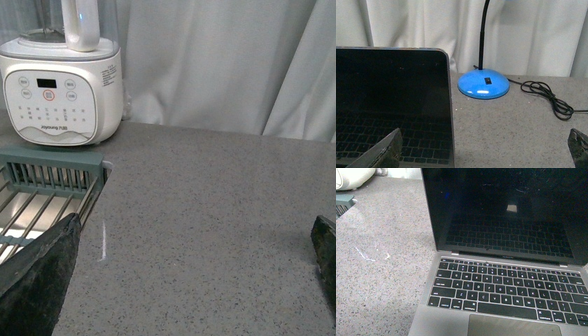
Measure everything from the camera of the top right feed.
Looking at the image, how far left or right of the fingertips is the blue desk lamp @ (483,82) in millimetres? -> right 42 mm
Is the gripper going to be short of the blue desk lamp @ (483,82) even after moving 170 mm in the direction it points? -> yes
